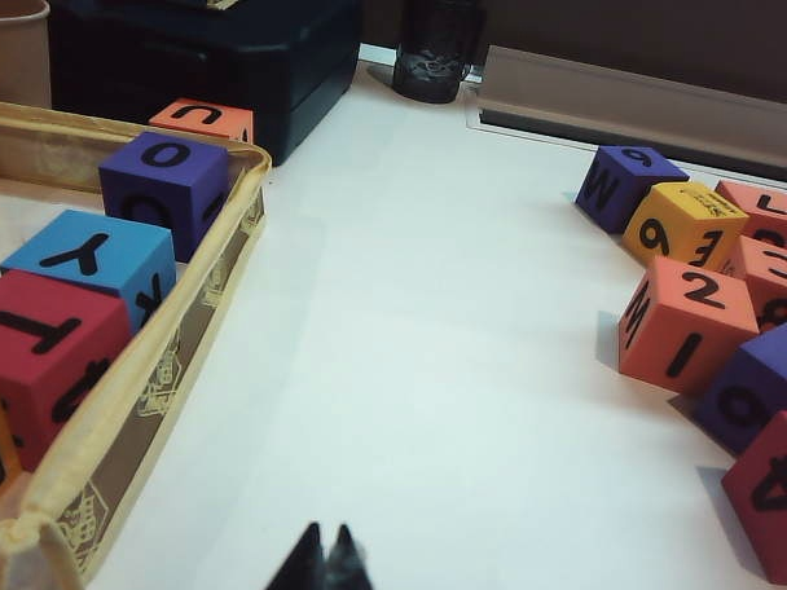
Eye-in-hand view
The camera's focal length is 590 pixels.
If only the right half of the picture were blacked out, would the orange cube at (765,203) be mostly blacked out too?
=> Yes
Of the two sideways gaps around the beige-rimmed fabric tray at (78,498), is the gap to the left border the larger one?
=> No
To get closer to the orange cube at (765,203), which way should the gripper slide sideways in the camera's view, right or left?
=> Right
